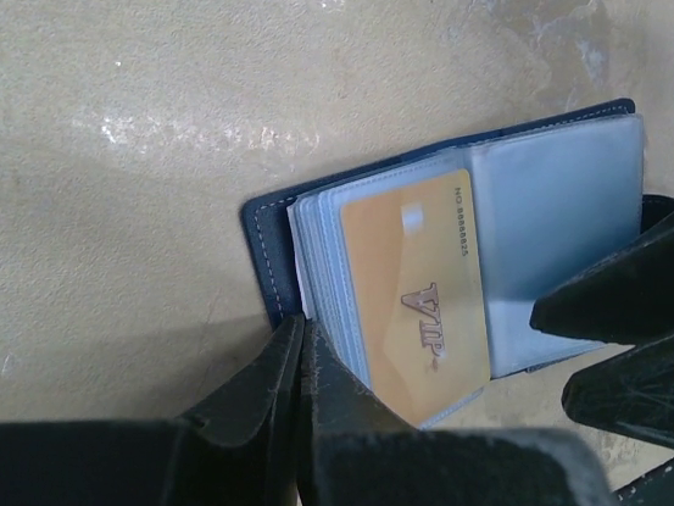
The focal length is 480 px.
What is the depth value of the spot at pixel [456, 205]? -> about 16.6 centimeters
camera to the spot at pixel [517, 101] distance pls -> about 19.3 centimeters
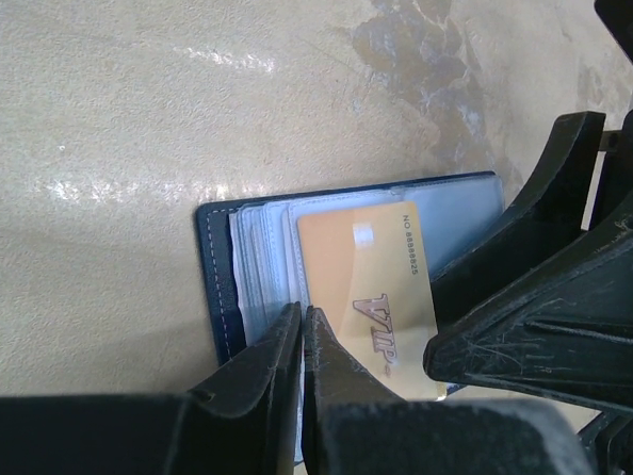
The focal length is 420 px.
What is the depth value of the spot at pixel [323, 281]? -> about 15.5 centimeters
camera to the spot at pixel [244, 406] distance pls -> about 6.6 centimeters
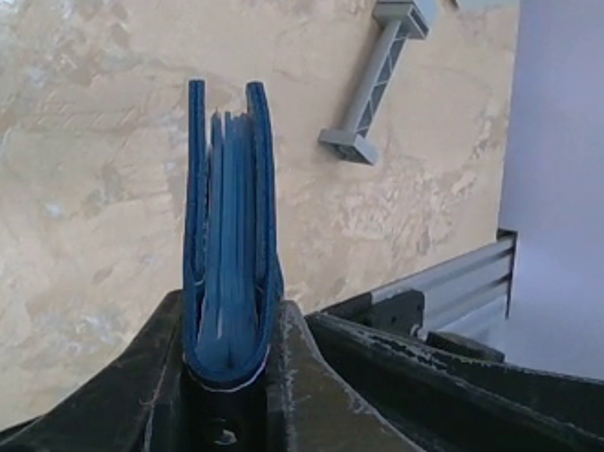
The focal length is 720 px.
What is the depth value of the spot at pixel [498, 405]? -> about 14.3 centimeters
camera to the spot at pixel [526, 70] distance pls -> about 74.1 centimeters
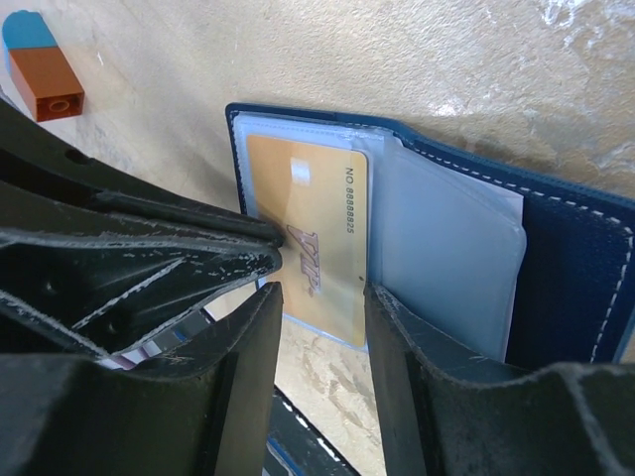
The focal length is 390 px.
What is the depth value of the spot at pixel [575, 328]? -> about 10.3 centimeters
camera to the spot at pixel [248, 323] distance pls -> about 10.0 centimeters
